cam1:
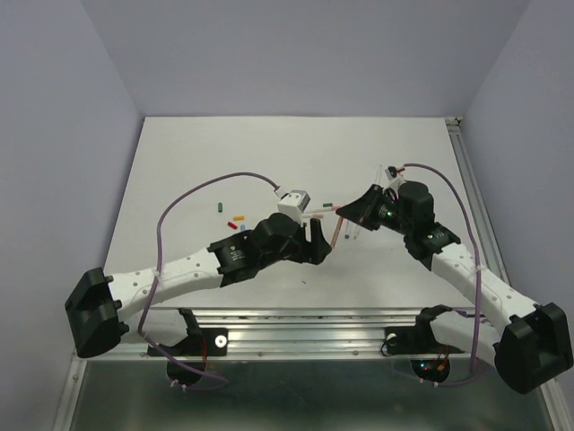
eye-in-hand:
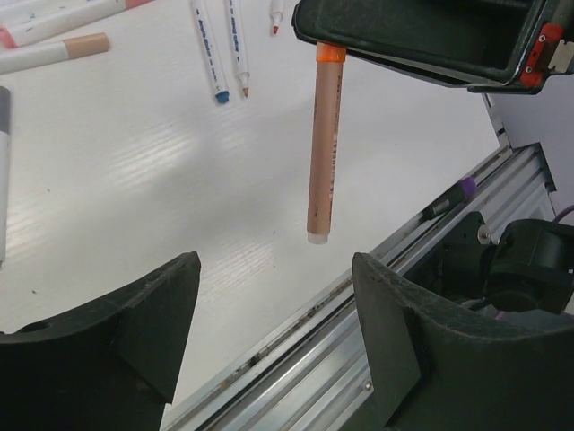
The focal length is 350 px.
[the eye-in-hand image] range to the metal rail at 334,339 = 36.2 centimeters.
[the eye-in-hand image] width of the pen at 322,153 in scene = 1.0 centimeters.
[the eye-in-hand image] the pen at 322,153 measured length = 8.7 centimeters.
